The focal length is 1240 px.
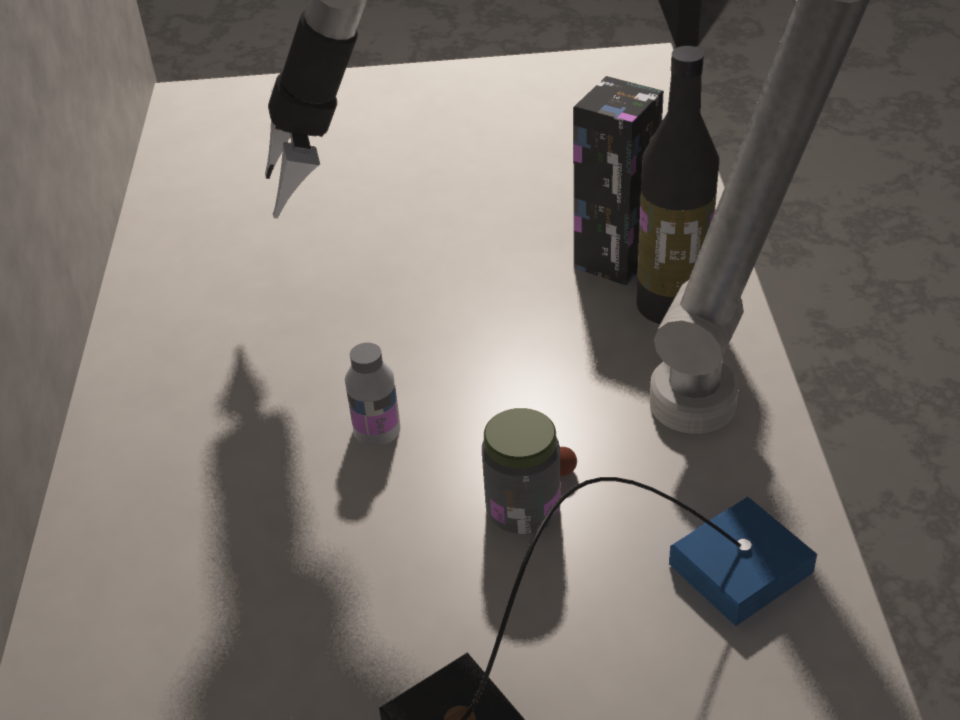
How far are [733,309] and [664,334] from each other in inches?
2.62

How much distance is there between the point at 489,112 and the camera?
5.502ft

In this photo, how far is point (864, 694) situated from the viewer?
3.238 feet

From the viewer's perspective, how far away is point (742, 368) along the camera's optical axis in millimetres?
1276

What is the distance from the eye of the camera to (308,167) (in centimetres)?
122.2

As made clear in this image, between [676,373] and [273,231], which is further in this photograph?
[273,231]

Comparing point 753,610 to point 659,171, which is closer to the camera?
point 753,610

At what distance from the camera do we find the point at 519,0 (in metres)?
3.471

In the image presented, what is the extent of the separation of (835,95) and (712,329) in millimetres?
2084

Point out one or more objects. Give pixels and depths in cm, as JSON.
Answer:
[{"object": "box", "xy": [611, 175], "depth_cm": 130.1}, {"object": "bottle", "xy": [372, 396], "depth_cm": 117.6}]

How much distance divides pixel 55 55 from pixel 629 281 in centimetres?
67.0

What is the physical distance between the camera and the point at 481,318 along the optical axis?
4.451 ft

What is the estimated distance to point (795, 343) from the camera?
2.350m

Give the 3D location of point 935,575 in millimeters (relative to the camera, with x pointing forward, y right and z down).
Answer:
(1933, 709, 335)

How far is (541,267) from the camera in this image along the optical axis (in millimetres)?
1418

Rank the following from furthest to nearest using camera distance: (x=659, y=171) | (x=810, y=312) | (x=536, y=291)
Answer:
1. (x=810, y=312)
2. (x=536, y=291)
3. (x=659, y=171)

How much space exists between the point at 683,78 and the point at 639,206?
0.204 meters

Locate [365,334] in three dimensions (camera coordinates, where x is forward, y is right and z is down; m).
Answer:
(1.347, -0.124, -0.028)
